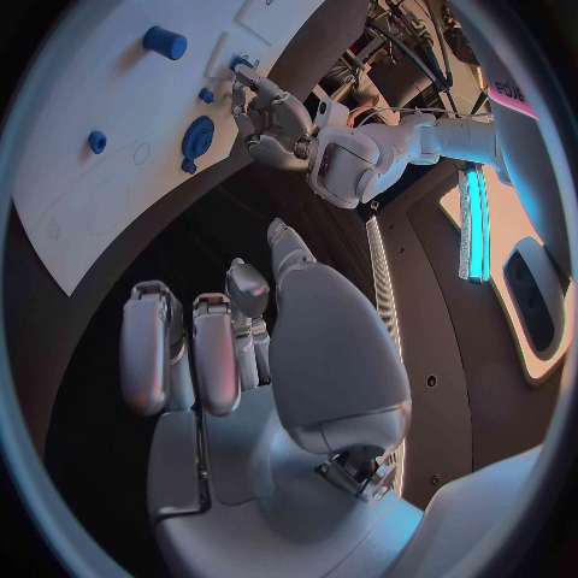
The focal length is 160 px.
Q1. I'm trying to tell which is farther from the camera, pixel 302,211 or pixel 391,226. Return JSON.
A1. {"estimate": "pixel 391,226"}

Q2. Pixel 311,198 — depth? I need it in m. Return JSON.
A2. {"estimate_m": 1.44}

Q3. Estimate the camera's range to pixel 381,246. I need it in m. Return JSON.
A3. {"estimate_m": 2.12}

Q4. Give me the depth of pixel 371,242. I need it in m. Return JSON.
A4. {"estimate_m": 2.31}

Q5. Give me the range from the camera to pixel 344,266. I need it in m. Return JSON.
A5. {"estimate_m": 1.47}

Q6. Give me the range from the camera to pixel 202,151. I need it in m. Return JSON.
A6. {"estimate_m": 0.21}

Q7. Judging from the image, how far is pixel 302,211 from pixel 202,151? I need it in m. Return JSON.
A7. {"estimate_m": 1.12}

